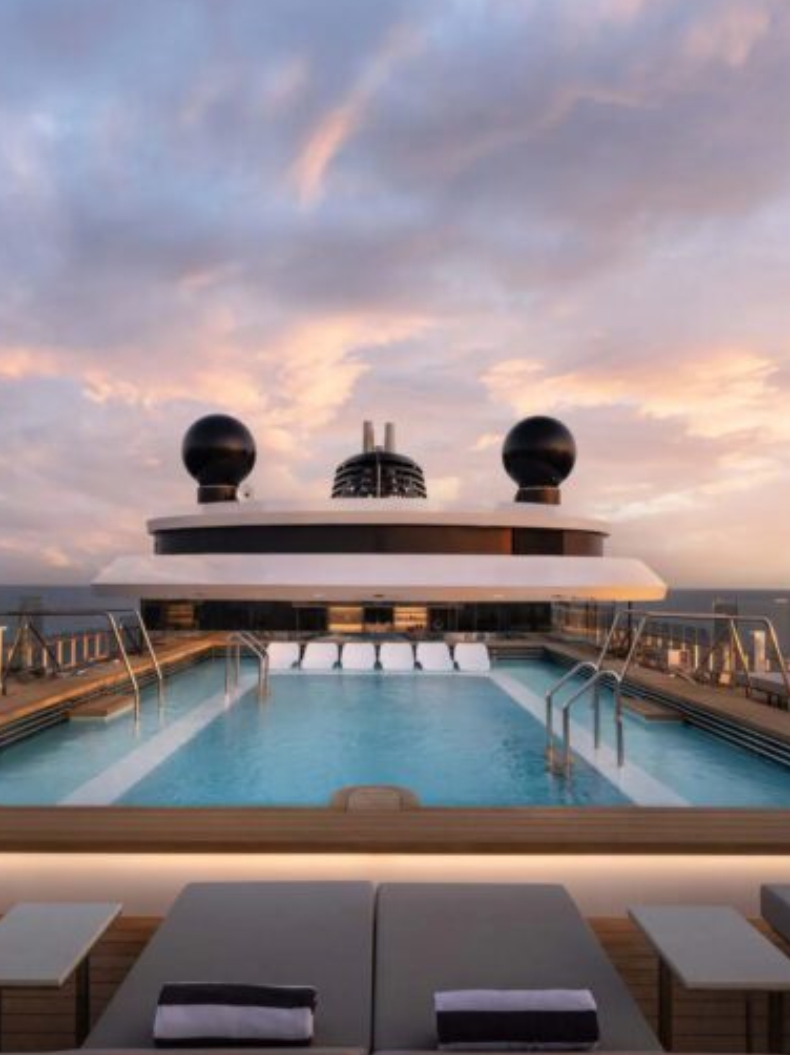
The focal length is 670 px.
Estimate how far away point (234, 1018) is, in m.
1.633
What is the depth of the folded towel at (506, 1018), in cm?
162.2
